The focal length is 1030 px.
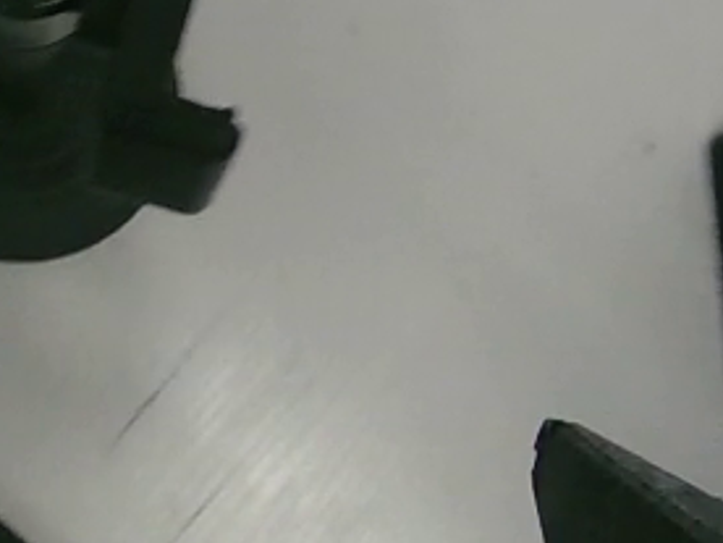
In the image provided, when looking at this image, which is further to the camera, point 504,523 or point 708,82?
point 708,82

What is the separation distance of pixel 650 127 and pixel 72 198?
22.7cm

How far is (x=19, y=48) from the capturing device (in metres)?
0.20

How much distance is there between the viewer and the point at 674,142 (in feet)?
1.40

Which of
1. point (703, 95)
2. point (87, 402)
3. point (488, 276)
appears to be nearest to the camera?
point (87, 402)

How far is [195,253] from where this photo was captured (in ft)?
1.20

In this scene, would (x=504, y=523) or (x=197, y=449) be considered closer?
(x=197, y=449)

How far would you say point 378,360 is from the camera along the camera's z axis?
38.8 cm

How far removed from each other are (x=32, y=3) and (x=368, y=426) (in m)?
0.24

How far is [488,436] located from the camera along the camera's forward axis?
0.40 metres

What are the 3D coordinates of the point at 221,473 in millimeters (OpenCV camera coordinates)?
(-51, 74, 369)

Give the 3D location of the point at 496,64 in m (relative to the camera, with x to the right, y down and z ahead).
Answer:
(0.050, -0.078, 0.402)

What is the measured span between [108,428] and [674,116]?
0.825ft

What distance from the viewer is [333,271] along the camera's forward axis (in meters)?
0.38

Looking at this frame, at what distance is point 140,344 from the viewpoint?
14.18 inches

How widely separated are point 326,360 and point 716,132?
0.18 m

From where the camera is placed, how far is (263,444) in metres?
0.37

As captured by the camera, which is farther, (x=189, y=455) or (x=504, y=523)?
(x=504, y=523)

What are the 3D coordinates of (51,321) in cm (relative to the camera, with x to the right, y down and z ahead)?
(-10.9, 1.7, 35.1)

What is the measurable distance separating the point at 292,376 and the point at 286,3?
0.14 m

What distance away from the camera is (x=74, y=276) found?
353mm

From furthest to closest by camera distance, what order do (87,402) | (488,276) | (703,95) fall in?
(703,95)
(488,276)
(87,402)

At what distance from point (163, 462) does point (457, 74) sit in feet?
0.59
